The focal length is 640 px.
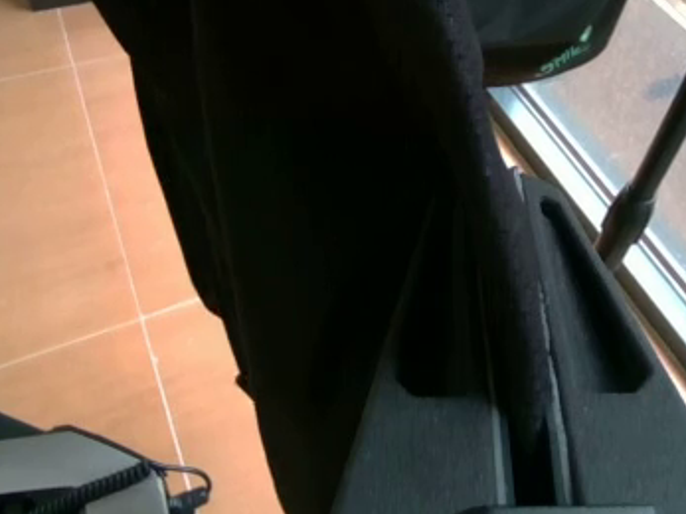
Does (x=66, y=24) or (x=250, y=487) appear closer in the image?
(x=250, y=487)

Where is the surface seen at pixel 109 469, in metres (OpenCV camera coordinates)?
(-0.299, 0.276, 0.901)

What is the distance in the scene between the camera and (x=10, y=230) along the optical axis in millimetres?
1412

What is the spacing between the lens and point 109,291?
1321 mm

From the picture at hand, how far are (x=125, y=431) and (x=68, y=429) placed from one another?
0.766 ft

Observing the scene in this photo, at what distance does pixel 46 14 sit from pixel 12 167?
1.769ft

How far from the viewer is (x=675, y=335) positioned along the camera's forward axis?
118.8 cm

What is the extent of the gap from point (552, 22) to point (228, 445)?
33.98 inches

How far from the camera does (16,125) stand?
157.3cm

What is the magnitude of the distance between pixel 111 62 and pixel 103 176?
386 millimetres

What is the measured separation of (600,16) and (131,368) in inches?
38.80

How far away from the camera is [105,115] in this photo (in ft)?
5.181

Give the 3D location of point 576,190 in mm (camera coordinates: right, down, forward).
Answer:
(527, -150, 1382)

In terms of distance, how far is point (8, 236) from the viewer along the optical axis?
1403mm

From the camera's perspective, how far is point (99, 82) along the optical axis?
5.394ft

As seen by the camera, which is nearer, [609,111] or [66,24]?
[609,111]

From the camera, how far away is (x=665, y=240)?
4.243 feet

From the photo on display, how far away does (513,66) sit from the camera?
0.709 meters

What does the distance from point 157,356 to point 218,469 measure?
0.807 feet

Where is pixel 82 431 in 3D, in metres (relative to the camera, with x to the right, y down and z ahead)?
(-0.349, 0.236, 0.942)
